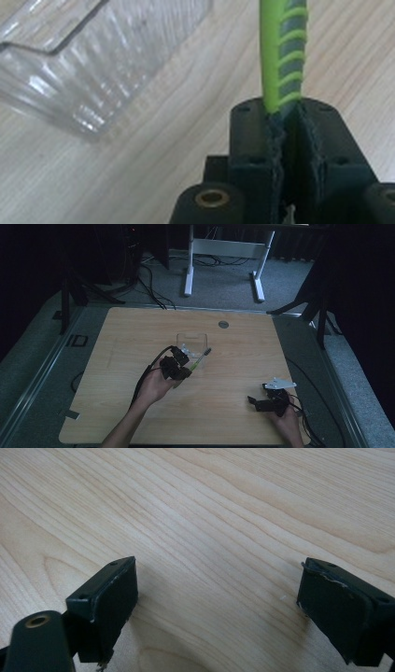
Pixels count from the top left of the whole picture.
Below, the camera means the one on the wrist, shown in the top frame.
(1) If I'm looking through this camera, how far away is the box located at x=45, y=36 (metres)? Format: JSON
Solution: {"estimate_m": 0.220}
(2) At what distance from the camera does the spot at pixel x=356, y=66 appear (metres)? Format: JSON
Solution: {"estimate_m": 0.207}
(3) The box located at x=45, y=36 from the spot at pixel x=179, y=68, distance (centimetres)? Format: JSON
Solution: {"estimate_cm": 7.1}
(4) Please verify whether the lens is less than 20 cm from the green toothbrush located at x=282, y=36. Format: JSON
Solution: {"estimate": true}
